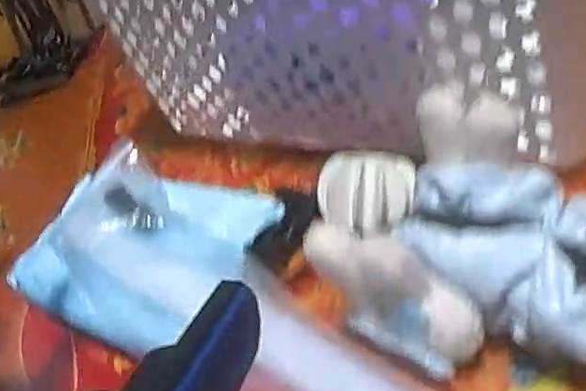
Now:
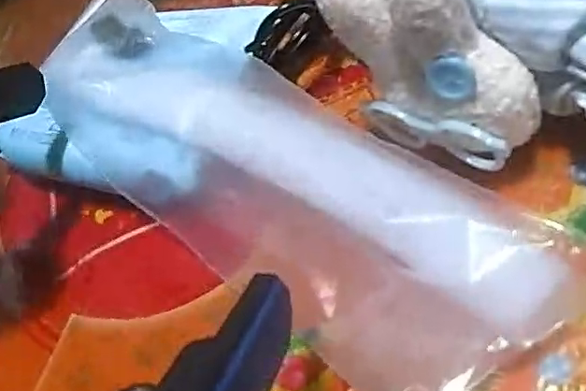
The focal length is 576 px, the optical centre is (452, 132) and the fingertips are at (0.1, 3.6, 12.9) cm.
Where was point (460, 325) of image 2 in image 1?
out of view
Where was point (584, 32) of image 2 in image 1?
[519, 282]
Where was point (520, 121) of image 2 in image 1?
[464, 348]
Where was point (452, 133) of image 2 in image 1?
[410, 354]
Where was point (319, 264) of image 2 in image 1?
out of view
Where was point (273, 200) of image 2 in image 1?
[263, 386]
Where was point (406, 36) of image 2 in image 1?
[372, 289]
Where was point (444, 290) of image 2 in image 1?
out of view
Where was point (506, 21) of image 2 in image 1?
[455, 272]
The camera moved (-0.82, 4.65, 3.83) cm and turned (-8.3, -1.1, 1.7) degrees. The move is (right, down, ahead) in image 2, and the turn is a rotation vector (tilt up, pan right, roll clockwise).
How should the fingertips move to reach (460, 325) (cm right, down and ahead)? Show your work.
In image 1: out of view, so can't triangulate
Depth by eye ≈ 13.1 cm
Right of the camera ≈ 0.2 cm
Down from the camera ≈ 4.6 cm
From the fingertips = (right, down, depth) - fingertips = (0.2, 4.6, 13.1) - (0.1, 3.6, 12.9) = (0.1, 1.0, 0.2) cm
Between the fingers? yes
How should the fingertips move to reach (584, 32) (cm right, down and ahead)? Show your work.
In image 1: (519, 282)
Lens distortion: small
Without the rotation = (519, 282) rotated by (8.3, 1.1, -1.7) degrees = (531, 194)
Parallax in y = 194 - 32 = 162 px
Pixels from centre = 194 - 132 = 62 px
Depth = (focal length × move down - pixels from centre × move ahead) / parallax = (576 × 4.65 - 62 × 3.83) / 162 = (2678.4 - 237.46) / 162 = 2440.94 / 162 = 15.1 cm
Right of the camera ≈ 3.6 cm
Down from the camera ≈ -2.7 cm
From the fingertips = (right, down, depth) - fingertips = (3.6, -2.7, 15.1) - (0.1, 3.6, 12.9) = (3.5, -6.3, 2.2) cm
Between the fingers? no
